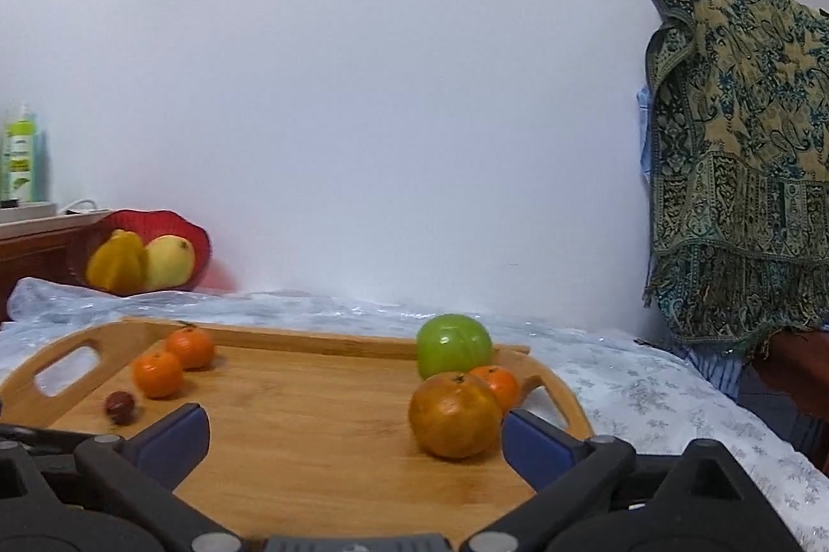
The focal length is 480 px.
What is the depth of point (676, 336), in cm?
53.9
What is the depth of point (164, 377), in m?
0.308
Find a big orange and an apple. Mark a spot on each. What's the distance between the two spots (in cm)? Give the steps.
Big orange: pixel (454, 414), depth ≈ 24.7 cm
Apple: pixel (453, 344), depth ≈ 33.0 cm
Offset across the image ≈ 3.3 cm
Depth offset = 33.0 - 24.7 = 8.3 cm
Distance = √(offset across the image² + depth offset²) = √(3.3² + 8.3²) = 8.9 cm
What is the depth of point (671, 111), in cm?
60.1
